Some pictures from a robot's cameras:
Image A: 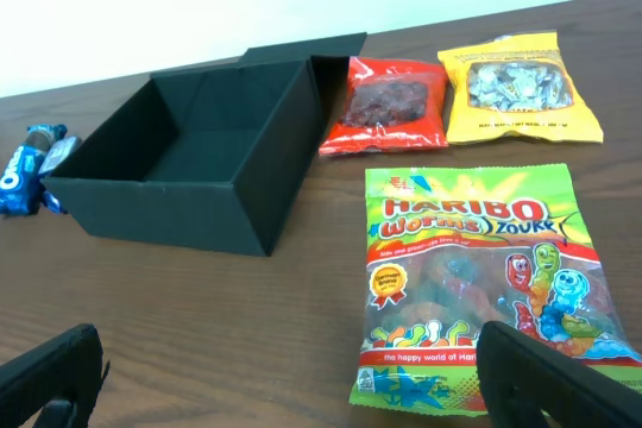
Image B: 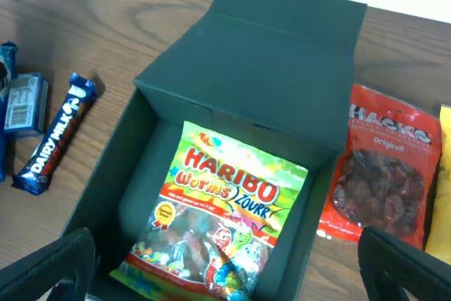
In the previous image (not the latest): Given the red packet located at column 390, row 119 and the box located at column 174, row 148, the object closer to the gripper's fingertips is the red packet.
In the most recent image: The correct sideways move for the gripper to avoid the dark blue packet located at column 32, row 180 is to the right.
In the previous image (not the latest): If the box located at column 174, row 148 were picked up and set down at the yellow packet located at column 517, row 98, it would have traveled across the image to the right.
